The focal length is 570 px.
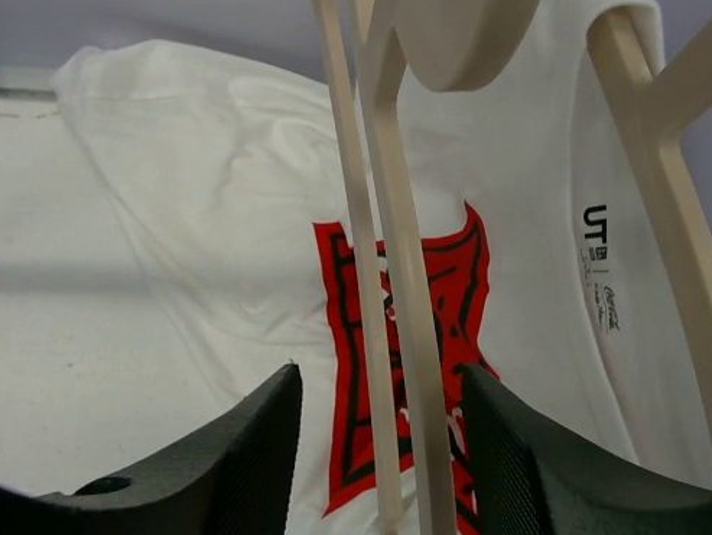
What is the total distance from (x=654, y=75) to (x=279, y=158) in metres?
0.35

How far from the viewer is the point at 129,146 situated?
455mm

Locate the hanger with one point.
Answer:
[409, 295]

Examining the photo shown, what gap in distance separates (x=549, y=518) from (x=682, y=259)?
116 millimetres

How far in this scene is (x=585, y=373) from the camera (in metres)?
0.21

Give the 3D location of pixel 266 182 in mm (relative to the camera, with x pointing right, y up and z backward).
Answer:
(-72, 68, -470)

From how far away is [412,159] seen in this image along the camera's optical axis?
1.308 ft

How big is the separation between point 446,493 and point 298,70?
442 mm

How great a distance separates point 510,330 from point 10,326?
1.244 ft

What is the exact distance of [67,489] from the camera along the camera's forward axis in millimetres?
419

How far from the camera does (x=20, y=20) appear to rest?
45.3cm

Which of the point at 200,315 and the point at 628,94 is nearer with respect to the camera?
the point at 628,94

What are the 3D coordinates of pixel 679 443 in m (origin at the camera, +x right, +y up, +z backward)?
(0.106, -0.058, -0.178)

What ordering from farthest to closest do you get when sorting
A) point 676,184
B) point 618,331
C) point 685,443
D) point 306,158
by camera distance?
point 306,158 → point 618,331 → point 685,443 → point 676,184

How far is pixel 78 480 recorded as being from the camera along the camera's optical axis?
42.1cm

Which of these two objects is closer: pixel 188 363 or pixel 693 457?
pixel 693 457

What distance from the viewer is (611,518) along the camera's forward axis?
0.169ft

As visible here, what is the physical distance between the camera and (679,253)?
0.16 m
